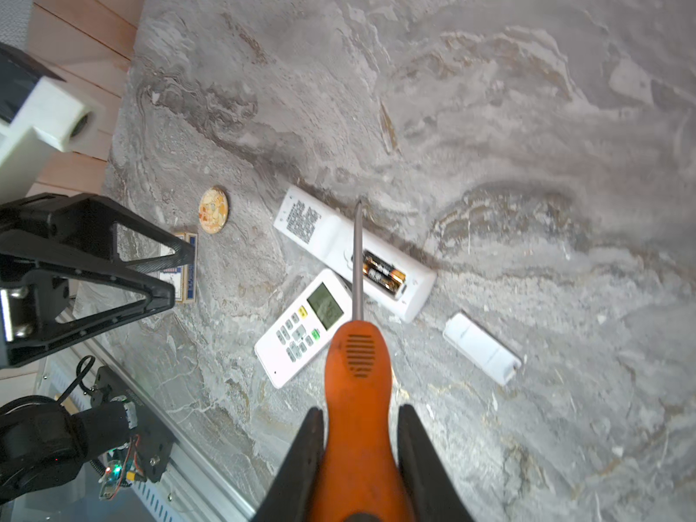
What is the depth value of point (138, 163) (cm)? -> 48.3cm
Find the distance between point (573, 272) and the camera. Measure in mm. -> 214mm
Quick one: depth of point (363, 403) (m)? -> 0.082m
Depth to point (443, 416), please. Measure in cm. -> 25.4cm
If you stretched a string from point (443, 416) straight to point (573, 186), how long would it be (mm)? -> 205mm
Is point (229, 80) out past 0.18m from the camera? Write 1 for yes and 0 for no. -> 1
